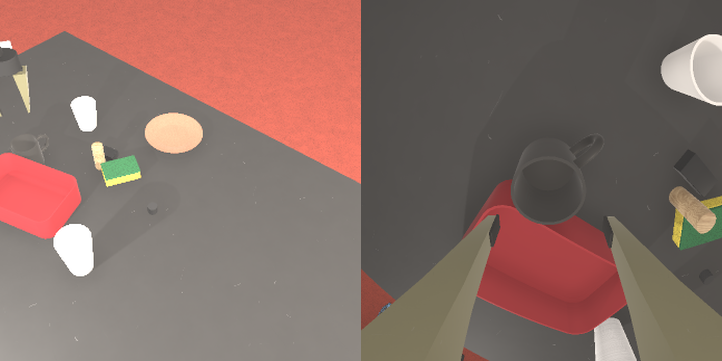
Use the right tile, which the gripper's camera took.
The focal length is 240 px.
how far left-right is the cup at x=707, y=70 relative to the hand
(Unit: millimeters) Answer in a sentence.
Taken left-right from the claw, the cup at x=707, y=70 is located 185mm to the right.
How far the fingers are from the cylinder? (Unit: millimeters) Answer in a sentence.
The gap from the gripper tips to the cylinder is around 210mm.
How far in front of the end effector tip, along its axis, is the sponge at x=692, y=236? (Unit: millimeters) Answer in a sentence.
The forward offset of the sponge at x=692, y=236 from the gripper's fingertips along the gripper's pointing direction is 137mm.
Does the sponge at x=692, y=236 appear on the left or right relative to the tool tip? Answer in a sentence.
To line up with the sponge at x=692, y=236, the gripper must shift right.
